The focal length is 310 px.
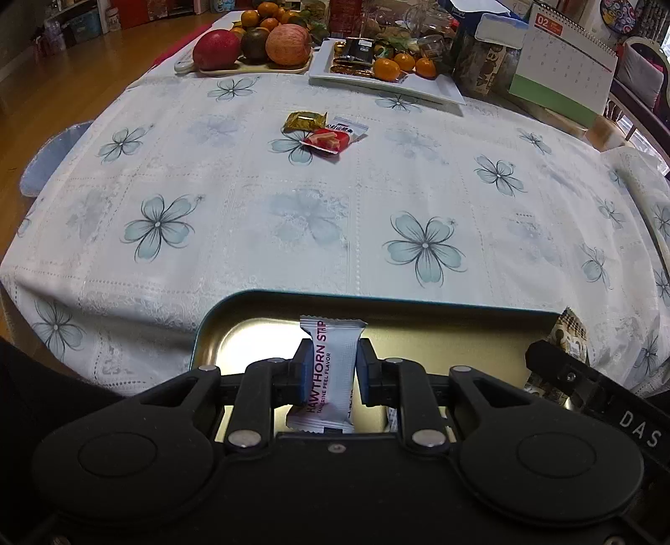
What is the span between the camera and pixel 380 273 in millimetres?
259

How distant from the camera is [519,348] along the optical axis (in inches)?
9.11

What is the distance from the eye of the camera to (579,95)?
41.9 centimetres

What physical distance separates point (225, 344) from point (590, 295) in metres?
0.374

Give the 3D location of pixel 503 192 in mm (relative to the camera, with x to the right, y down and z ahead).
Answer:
(204, -100, 338)

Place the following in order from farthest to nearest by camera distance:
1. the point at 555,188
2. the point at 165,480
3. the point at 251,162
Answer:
the point at 555,188, the point at 251,162, the point at 165,480

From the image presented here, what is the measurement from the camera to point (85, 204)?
26.1 cm

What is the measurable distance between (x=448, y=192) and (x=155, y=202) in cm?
30.9

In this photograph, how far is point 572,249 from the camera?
0.998ft

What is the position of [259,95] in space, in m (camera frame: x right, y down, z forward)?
(-0.112, -0.253, 0.384)

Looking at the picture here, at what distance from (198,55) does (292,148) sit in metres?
0.276

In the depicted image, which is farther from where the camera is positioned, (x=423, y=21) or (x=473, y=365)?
(x=423, y=21)

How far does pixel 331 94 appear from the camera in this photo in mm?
400

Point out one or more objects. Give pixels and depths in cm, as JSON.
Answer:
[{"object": "tin tray", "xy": [419, 331], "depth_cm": 22.9}, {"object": "hawthorn strip packet", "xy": [331, 369], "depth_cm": 14.2}]

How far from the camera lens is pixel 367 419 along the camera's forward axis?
194 mm

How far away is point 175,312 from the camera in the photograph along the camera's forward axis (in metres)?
0.220

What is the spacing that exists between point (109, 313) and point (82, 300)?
1.38 inches

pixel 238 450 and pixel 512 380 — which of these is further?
pixel 512 380
